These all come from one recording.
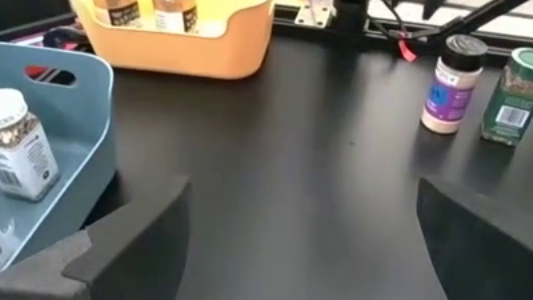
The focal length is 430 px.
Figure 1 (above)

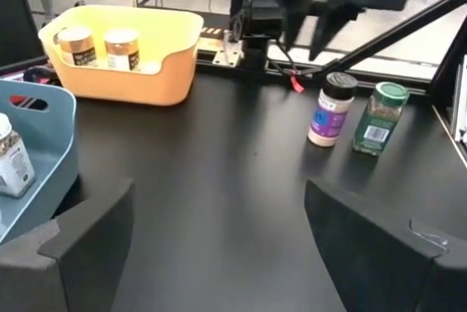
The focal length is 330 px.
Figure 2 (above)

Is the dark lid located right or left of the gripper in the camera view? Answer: right
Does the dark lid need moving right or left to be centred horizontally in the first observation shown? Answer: left
